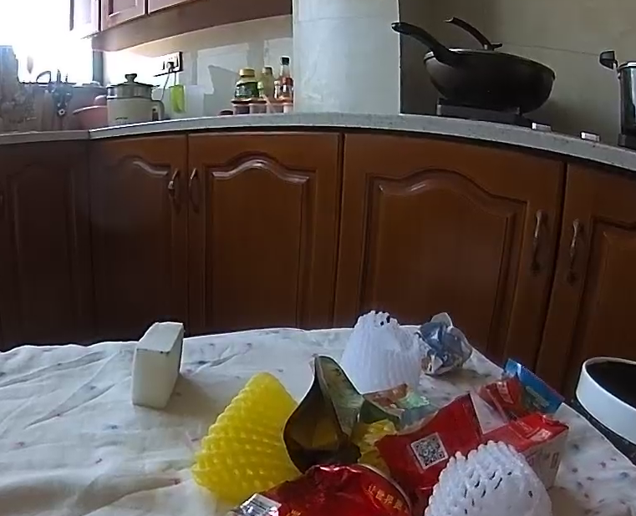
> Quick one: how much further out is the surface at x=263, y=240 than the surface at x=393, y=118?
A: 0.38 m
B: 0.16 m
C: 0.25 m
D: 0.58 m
C: 0.25 m
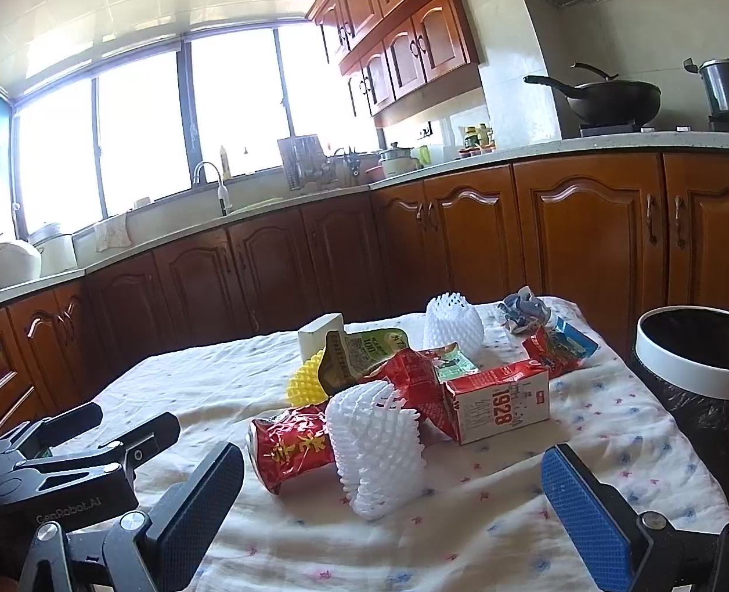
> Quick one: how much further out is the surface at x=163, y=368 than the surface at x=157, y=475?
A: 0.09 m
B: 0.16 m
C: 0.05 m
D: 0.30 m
D: 0.30 m
